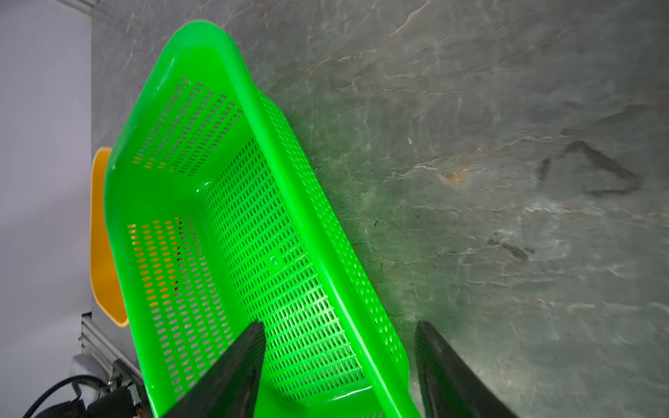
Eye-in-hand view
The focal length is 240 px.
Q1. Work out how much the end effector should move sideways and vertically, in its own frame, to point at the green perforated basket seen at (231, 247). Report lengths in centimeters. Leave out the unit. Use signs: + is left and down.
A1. 13.9, 10.4

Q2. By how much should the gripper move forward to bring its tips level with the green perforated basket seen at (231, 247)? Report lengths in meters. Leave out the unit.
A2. 0.192

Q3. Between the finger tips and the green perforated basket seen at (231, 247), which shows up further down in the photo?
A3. the finger tips

